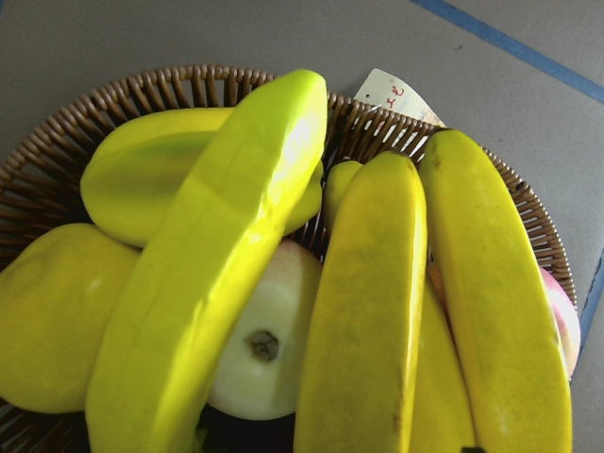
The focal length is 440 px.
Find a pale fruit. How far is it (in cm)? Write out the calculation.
Pixel: (260, 349)
Edges: (247, 418), (298, 245)
Span in pixels = sqrt((298 - 247)**2 + (418 - 245)**2) = 180 px
Physical span ~ 7.4 cm
Distance from the camera = focal length * physical span / span in pixels = 440 * 7.4 / 180 = 18.1 cm
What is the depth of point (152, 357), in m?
0.14
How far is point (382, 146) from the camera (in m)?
0.23
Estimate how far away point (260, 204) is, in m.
0.14
